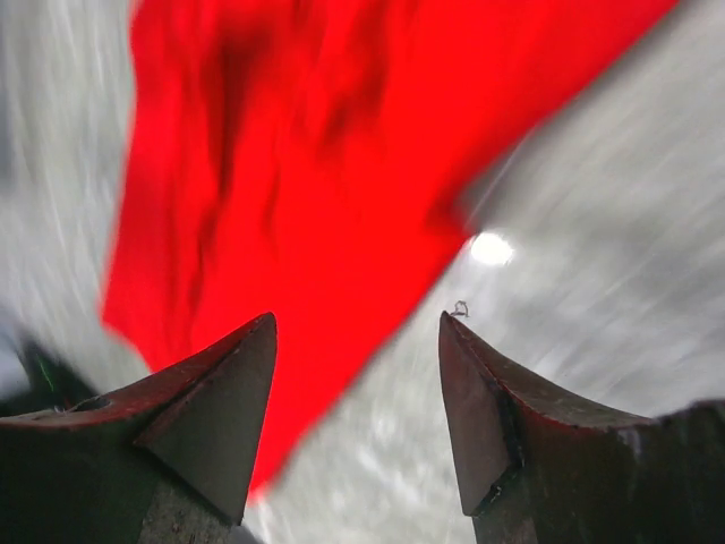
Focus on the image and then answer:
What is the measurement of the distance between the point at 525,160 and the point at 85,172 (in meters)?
0.376

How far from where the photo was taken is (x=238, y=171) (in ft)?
0.861

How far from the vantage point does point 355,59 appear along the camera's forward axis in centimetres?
19.6

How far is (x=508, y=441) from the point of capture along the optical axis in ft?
0.234

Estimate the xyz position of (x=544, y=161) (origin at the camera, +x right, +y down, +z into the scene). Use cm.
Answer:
(6.7, -4.2, 17.2)

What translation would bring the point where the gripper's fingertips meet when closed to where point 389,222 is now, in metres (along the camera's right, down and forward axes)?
(0.014, -0.041, 0.063)

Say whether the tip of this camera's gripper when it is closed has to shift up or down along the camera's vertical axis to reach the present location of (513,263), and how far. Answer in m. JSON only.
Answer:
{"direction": "up", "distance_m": 0.021}

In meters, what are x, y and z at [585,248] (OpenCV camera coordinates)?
(0.083, -0.008, 0.173)

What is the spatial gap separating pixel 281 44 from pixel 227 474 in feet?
0.642

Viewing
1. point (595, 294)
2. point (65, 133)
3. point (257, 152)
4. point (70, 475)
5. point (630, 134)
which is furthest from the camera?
point (65, 133)

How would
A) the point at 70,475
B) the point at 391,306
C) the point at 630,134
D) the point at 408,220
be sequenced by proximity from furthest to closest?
the point at 391,306
the point at 408,220
the point at 630,134
the point at 70,475

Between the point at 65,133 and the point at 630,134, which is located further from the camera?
the point at 65,133

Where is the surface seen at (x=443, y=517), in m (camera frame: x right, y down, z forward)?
(0.042, 0.145, 0.259)

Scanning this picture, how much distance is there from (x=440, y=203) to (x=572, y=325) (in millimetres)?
75

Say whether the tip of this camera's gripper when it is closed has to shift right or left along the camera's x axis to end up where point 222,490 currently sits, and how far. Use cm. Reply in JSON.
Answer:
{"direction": "left", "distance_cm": 2.7}

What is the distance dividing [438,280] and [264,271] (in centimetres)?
11.6

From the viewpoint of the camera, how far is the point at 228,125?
255mm

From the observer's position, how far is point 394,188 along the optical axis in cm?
20.3

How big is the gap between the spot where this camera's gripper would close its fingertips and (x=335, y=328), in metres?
0.108

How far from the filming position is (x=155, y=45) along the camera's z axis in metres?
0.274

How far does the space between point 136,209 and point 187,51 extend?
0.144 metres

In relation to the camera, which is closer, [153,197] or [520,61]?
[520,61]

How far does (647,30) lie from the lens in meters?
0.137

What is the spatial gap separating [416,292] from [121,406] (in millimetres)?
157

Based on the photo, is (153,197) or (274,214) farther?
(153,197)

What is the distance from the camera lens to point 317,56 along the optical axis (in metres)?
0.207

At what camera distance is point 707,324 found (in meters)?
0.157
